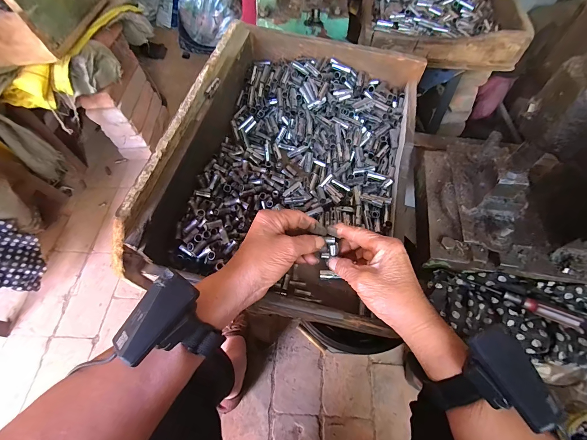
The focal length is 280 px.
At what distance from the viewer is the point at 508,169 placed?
0.355 m

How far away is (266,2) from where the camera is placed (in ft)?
2.122

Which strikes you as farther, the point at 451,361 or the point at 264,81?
the point at 264,81

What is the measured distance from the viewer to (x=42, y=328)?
75.4 cm

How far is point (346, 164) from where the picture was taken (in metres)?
0.490

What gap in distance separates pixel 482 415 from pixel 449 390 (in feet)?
0.086

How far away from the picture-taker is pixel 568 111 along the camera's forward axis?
258 mm

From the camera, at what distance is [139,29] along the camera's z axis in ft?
2.696

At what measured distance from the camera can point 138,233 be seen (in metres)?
0.325

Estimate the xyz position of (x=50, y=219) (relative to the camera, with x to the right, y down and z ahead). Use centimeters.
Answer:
(-78.2, -0.2, 89.4)

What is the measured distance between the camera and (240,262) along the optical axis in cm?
27.4

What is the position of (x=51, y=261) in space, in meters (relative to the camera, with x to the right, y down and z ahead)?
(-0.723, 0.123, 0.834)

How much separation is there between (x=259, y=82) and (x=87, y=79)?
0.532 m

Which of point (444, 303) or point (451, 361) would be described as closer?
point (451, 361)

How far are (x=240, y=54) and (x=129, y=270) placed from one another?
0.405m

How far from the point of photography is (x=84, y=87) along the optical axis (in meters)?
0.743

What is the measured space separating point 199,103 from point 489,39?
1.854 ft

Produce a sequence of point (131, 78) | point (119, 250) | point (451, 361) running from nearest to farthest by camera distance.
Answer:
1. point (451, 361)
2. point (119, 250)
3. point (131, 78)

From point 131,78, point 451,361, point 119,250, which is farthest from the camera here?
point 131,78

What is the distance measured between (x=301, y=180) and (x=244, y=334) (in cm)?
43.3

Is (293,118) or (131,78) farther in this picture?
(131,78)

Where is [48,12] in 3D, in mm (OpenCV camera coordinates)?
(-538, -456, 612)

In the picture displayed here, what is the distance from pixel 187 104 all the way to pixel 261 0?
42.8 centimetres
